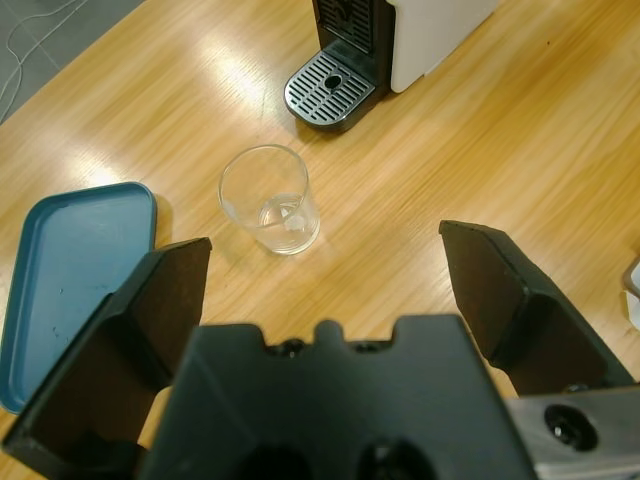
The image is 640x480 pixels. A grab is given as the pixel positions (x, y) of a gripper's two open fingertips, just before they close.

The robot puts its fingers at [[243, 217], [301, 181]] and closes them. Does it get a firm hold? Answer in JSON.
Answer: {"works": false, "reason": "too_narrow"}

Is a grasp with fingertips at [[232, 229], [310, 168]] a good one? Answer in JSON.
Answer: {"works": true}

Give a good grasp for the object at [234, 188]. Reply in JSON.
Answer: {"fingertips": [[228, 228], [315, 170]]}

